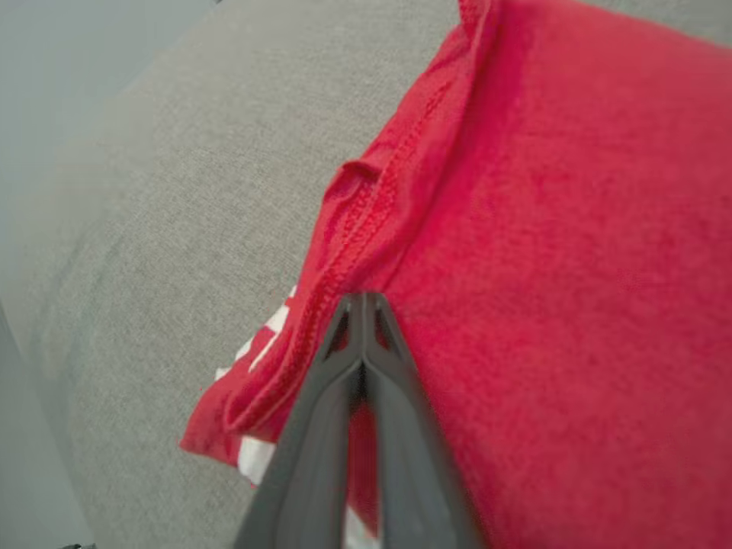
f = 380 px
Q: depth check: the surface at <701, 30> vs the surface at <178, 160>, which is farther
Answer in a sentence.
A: The surface at <178, 160> is further.
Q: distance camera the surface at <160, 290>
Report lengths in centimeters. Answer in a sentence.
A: The depth is 18.7 cm.
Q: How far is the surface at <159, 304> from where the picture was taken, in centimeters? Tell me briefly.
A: Depth: 18.4 cm.
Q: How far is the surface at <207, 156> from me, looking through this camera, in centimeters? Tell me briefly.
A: Around 22.6 cm.
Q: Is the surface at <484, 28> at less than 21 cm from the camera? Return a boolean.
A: True
